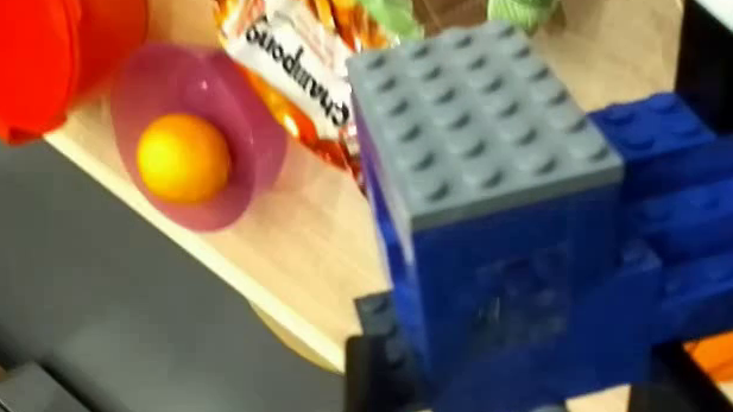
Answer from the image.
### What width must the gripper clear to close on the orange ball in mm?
Looks like 57mm.

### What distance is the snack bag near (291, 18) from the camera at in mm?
Close to 450mm.

